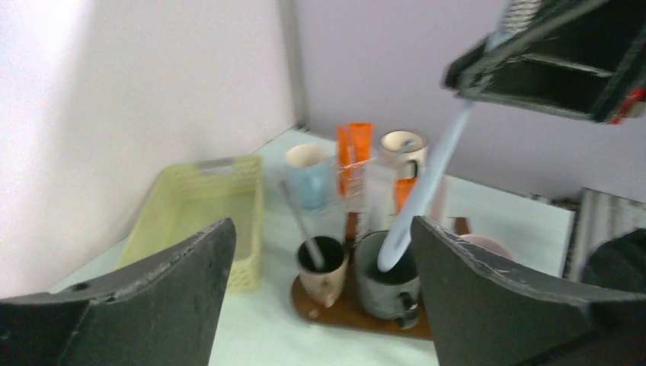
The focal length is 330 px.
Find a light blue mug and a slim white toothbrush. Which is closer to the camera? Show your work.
Light blue mug: pixel (310, 174), depth ~ 59.6 cm
Slim white toothbrush: pixel (514, 27), depth ~ 16.6 cm
Comparison: 16.6 < 59.6
Closer to the camera: slim white toothbrush
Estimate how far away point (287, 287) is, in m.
0.531
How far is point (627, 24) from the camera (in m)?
0.155
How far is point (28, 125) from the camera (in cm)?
49.7
